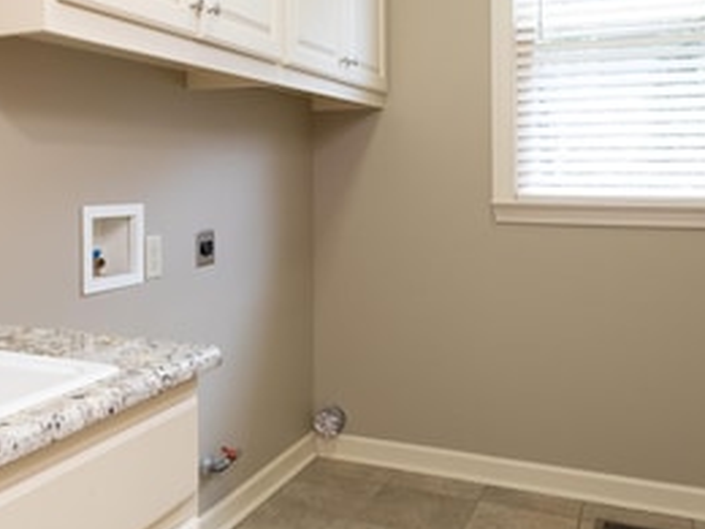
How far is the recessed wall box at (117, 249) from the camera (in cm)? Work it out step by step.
Edges: (113, 204), (113, 290)
Physical size ≈ 21.0 cm
Size in the image = 290 − 204 = 86 px
Focal length ≈ 750 px
Distance from the camera = focal length × physical size ÷ size in the image = 750 × 21.0 ÷ 86 = 183.1 cm
